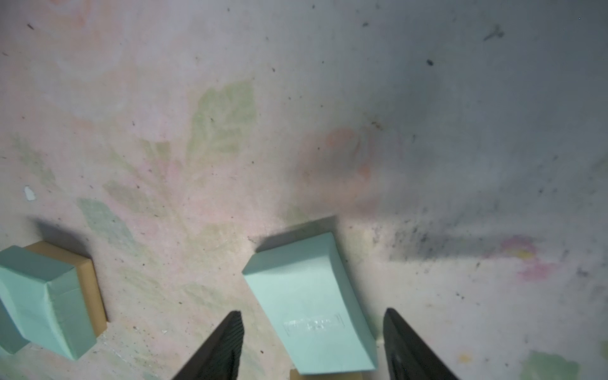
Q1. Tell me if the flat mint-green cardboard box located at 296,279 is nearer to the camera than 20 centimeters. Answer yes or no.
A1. yes

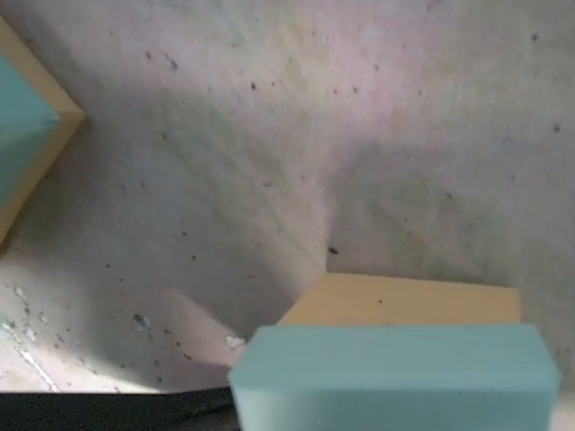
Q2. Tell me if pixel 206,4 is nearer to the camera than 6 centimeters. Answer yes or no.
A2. no

